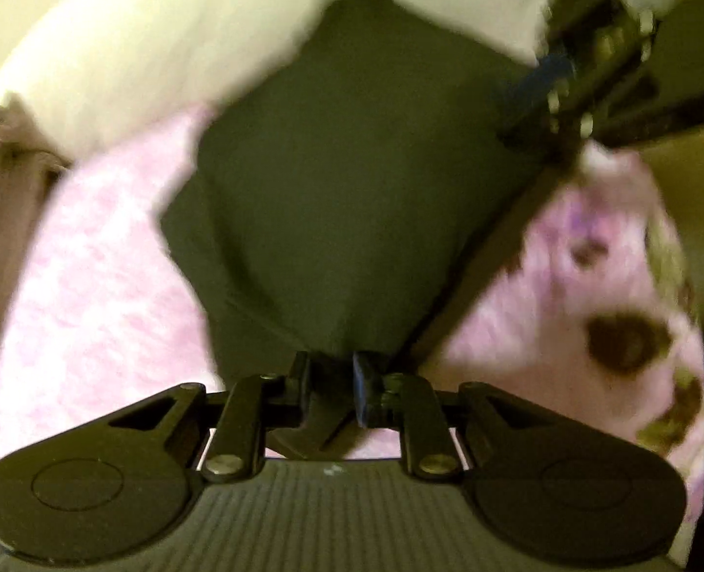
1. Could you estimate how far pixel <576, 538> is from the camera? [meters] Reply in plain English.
The z-distance from the camera to pixel <576, 538> is 0.039 meters.
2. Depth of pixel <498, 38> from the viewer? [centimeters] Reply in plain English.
The distance between the lens and pixel <498, 38> is 29.0 centimeters.
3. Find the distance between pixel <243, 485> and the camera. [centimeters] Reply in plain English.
The depth of pixel <243, 485> is 5.8 centimeters.
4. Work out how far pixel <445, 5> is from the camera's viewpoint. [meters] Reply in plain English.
The distance between the lens and pixel <445, 5> is 0.272 meters.
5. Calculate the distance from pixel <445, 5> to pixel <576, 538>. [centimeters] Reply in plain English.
From pixel <445, 5> to pixel <576, 538> it is 39.8 centimeters.
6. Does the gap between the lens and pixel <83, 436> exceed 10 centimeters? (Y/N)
N
